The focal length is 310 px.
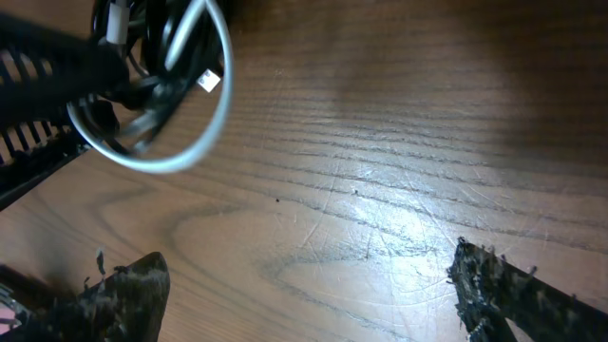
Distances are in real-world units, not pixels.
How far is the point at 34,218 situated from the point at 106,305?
39.2 centimetres

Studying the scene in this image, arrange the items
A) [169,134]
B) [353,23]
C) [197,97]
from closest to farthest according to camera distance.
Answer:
[353,23] < [197,97] < [169,134]

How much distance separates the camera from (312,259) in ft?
0.57

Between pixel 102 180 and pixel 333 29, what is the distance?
22.8cm

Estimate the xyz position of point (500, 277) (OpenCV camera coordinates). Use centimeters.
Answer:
(5.1, 2.8, 7.8)

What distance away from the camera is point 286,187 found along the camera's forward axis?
0.17m

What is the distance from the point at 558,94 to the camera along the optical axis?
100 millimetres

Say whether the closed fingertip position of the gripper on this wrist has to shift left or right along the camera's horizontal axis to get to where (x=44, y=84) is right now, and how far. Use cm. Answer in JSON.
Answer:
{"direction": "left", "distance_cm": 8.7}

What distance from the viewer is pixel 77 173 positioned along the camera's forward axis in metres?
0.27

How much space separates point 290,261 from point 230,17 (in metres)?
0.14

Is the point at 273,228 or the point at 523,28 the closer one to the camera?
the point at 523,28

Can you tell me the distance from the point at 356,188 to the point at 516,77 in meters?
0.07

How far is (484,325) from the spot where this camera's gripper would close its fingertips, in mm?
53

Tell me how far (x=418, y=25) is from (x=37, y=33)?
135mm

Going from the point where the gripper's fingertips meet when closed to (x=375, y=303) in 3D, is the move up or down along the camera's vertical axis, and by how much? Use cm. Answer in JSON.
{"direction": "down", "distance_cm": 3.7}

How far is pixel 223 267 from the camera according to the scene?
8.51 inches

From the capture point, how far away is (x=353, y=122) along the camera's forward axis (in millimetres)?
135

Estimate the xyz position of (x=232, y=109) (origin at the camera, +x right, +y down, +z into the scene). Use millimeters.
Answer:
(-37, -32, 164)

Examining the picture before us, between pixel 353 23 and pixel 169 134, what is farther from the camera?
pixel 169 134

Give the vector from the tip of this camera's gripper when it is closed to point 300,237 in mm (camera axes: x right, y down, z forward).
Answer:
(0, 3, 78)

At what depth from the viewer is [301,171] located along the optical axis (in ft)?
0.52

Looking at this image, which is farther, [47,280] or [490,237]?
[47,280]

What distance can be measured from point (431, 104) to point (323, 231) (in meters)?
0.08

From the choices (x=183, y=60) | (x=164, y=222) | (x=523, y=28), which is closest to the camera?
(x=523, y=28)

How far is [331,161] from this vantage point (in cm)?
14.8

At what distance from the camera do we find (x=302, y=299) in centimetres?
19.0

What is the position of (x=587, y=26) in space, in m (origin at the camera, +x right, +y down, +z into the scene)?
(0.085, -0.043, 0.091)
